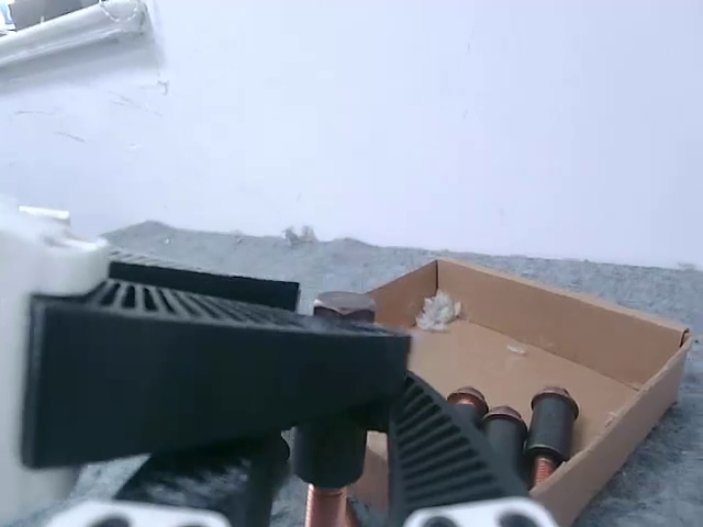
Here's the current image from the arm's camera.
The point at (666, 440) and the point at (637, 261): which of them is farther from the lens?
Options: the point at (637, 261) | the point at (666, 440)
the point at (637, 261)
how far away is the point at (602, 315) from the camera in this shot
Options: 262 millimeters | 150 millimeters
262 millimeters
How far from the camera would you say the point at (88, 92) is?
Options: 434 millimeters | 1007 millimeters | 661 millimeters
661 millimeters
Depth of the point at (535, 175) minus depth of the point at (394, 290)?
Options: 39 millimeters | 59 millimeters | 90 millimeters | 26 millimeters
90 millimeters
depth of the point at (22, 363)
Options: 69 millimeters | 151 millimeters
69 millimeters
